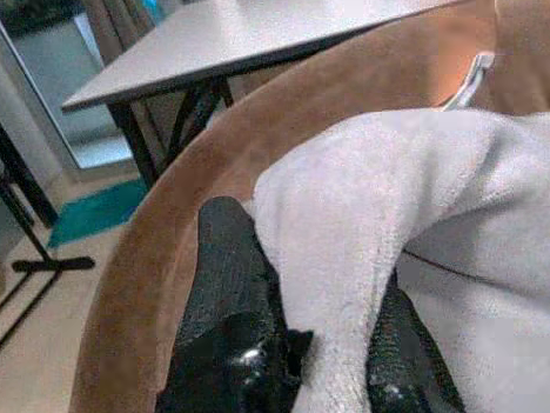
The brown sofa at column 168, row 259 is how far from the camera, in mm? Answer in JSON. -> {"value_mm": 378}
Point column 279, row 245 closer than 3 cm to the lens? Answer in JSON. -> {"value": false}
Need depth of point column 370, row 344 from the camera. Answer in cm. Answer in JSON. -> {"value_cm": 6.2}
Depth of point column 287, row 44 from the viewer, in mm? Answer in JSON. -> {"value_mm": 604}
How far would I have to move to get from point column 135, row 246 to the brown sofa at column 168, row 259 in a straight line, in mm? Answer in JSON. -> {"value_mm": 37}
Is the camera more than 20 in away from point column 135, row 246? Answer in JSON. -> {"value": false}
